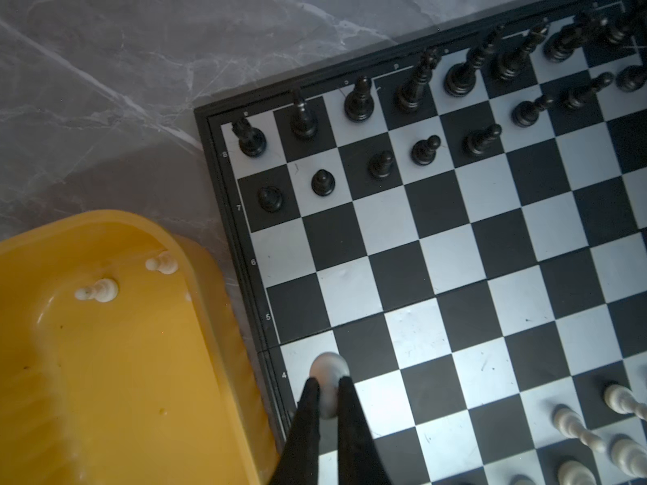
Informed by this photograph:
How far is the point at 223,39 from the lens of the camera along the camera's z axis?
0.207 meters

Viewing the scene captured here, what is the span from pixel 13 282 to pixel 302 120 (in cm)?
20.0

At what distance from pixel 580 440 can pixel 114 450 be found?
0.318 m

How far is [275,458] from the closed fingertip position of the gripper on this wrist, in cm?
11.2

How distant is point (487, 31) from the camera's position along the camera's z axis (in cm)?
18.1

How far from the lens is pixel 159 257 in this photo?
197mm

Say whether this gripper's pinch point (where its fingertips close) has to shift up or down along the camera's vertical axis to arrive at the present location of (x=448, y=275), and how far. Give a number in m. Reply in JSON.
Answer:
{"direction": "up", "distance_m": 0.029}

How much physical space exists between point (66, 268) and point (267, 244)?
138mm

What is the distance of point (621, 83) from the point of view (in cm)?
17.5

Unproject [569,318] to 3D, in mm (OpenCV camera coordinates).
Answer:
(162, 47, 175)

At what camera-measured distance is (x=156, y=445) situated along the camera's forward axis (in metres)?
0.199

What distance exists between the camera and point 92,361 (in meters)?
0.202

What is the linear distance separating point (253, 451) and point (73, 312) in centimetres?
16.8

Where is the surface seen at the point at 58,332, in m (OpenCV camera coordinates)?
(-0.193, 0.061, 0.204)

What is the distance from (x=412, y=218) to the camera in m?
0.179

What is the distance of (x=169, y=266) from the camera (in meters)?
0.197

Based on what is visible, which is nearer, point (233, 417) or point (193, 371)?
point (233, 417)

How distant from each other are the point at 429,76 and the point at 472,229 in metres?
0.093

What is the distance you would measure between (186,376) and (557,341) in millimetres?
255

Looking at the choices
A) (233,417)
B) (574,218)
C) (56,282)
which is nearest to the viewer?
(233,417)

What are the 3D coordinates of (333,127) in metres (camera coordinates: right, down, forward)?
(0.007, -0.073, 0.182)

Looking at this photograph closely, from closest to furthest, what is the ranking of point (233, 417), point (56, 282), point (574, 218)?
point (233, 417) → point (574, 218) → point (56, 282)

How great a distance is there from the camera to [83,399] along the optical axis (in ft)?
0.662

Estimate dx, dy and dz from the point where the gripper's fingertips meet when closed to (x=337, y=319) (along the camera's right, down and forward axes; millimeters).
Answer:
(8, -2, 85)

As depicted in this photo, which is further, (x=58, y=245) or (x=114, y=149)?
(x=114, y=149)

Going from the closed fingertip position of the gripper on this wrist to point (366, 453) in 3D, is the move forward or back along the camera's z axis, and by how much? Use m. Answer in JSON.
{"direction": "back", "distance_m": 0.032}

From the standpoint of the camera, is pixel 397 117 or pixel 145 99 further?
pixel 145 99
